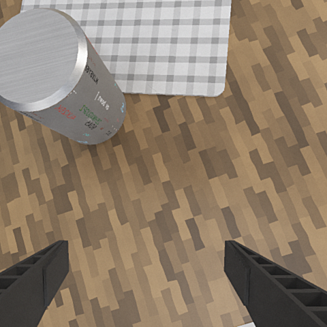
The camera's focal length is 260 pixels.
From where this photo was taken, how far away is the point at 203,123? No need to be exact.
258 millimetres

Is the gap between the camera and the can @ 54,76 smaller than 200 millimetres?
yes

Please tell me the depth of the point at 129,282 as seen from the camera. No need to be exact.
244 millimetres

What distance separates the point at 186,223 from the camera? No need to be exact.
247 millimetres

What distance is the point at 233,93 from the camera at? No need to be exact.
259 millimetres

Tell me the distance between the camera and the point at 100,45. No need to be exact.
280 millimetres

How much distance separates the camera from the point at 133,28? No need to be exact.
278 millimetres

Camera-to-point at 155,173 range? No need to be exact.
256 millimetres

